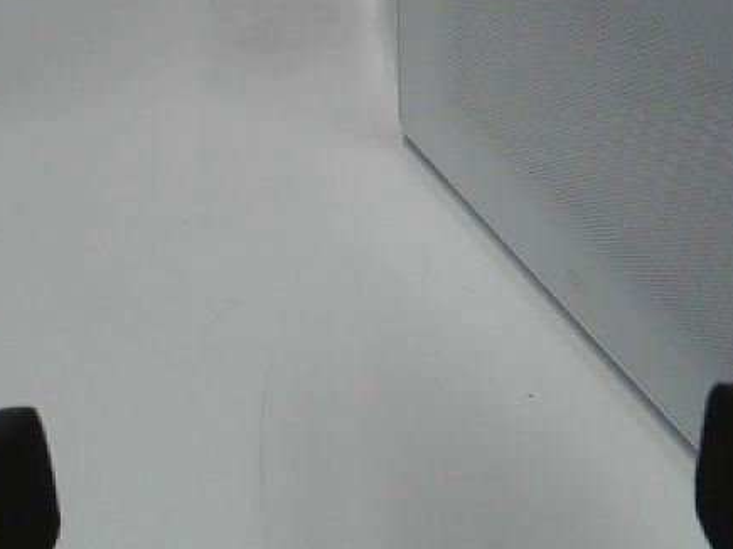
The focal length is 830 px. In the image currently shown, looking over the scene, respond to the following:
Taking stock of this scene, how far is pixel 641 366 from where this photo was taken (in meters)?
0.412

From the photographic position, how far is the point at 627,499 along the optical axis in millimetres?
388

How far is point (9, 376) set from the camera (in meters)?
0.450

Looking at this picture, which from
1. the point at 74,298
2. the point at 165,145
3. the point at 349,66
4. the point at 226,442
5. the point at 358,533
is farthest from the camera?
the point at 349,66

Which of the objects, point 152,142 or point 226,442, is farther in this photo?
point 152,142

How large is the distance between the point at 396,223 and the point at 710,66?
0.806 ft

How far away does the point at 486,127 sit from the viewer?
44.9 cm

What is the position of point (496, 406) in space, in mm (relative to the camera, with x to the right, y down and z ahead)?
(66, 68, 423)

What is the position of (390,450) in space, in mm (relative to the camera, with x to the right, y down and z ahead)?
(12, 87, 410)

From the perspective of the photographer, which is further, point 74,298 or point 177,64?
point 177,64

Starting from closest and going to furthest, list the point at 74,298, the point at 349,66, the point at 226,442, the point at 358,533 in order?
the point at 358,533 → the point at 226,442 → the point at 74,298 → the point at 349,66

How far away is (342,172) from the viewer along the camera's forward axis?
1.776 ft

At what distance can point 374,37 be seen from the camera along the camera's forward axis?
2.087ft

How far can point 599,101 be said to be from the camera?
35.3 centimetres

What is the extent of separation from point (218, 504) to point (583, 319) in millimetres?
211

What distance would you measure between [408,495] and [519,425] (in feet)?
0.221

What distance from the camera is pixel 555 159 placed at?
0.401 meters

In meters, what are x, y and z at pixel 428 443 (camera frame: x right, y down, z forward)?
(0.031, 0.084, 0.411)

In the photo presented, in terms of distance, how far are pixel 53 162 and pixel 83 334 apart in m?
0.153

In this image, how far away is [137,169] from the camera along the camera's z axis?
0.553 meters

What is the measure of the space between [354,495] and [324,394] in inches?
2.32

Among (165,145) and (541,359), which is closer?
(541,359)

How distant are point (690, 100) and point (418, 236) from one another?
8.63 inches
